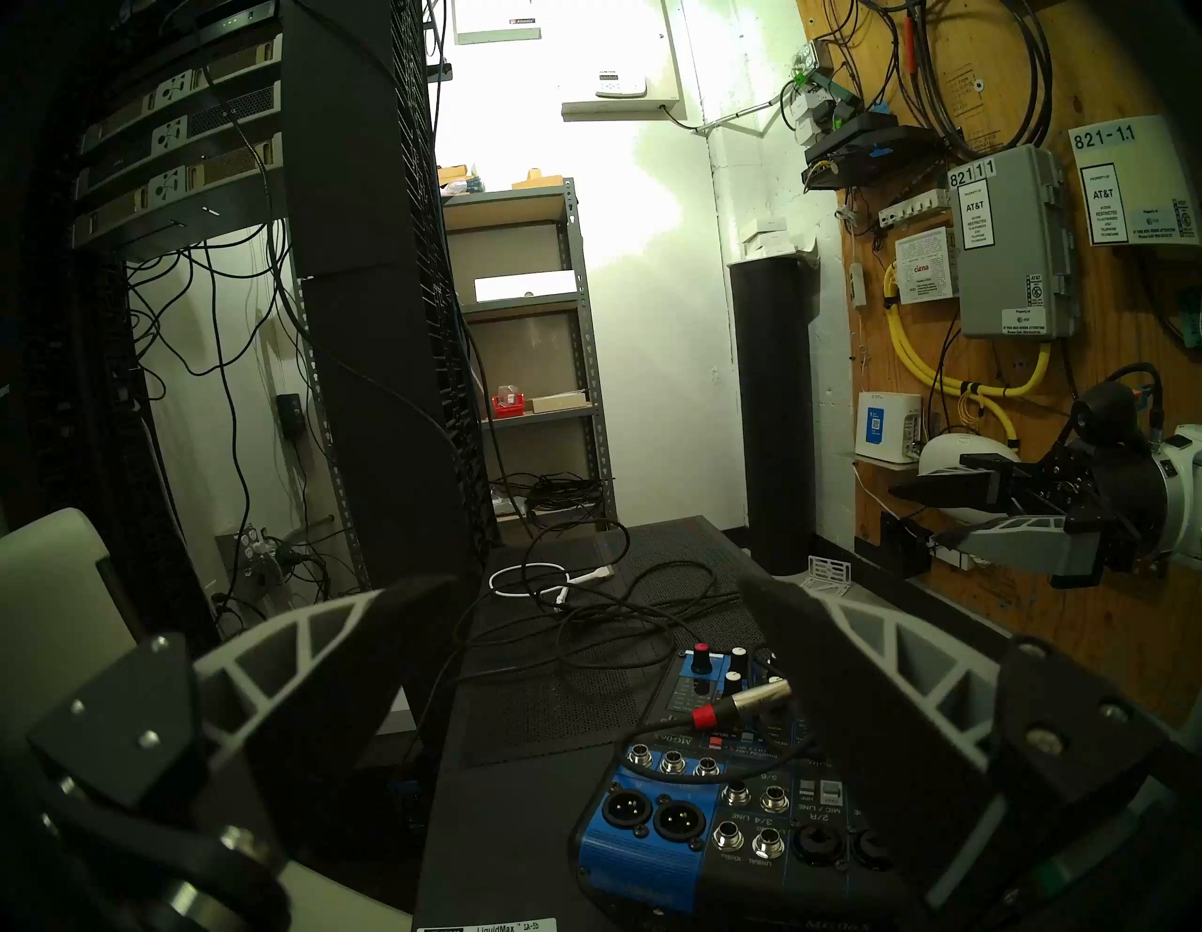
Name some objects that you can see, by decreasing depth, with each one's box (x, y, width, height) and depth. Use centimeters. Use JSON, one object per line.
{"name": "black cylindrical column", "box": [730, 256, 89, 319], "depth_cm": 161.1}
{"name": "white cardboard box", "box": [530, 389, 58, 24], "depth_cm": 157.4}
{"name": "red plastic container", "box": [492, 392, 32, 26], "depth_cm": 154.9}
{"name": "gray metal shelf", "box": [462, 292, 117, 31], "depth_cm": 152.3}
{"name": "white cardboard box", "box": [474, 270, 103, 32], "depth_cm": 149.1}
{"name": "white cardboard box", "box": [895, 226, 64, 78], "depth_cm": 102.9}

